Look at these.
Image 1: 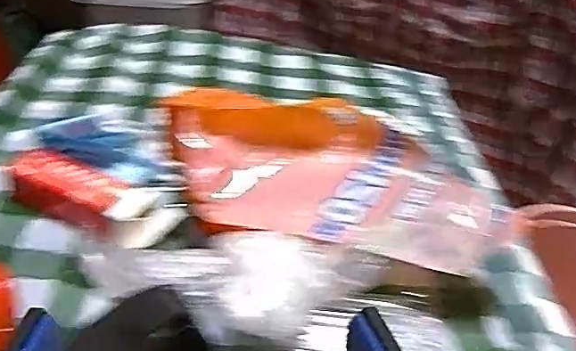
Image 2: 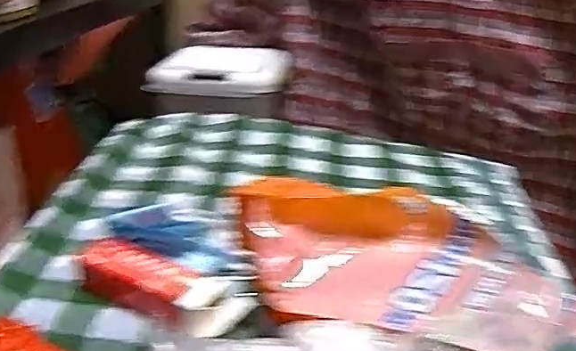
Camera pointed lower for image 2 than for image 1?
No
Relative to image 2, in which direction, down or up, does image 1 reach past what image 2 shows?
Down
